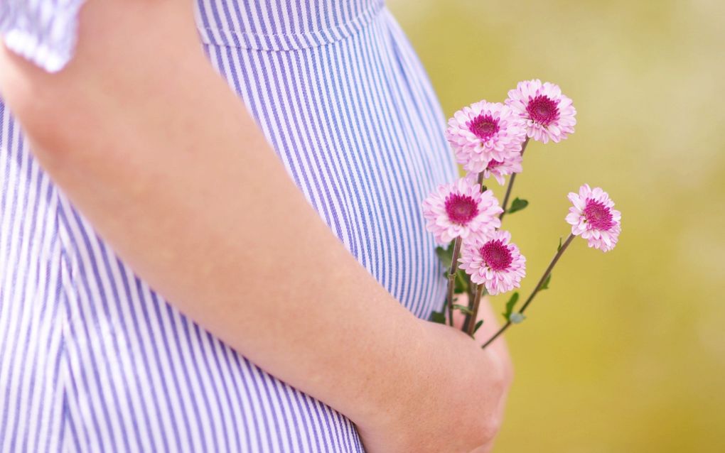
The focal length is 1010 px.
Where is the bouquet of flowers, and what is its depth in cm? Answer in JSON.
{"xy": [483, 212], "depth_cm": 56.7}
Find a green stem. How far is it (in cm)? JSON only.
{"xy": [536, 289], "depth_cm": 67.0}
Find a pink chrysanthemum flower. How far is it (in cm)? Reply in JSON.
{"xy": [484, 134], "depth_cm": 57.6}
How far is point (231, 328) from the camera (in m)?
0.523
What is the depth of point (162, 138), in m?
0.491
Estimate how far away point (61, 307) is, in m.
0.536
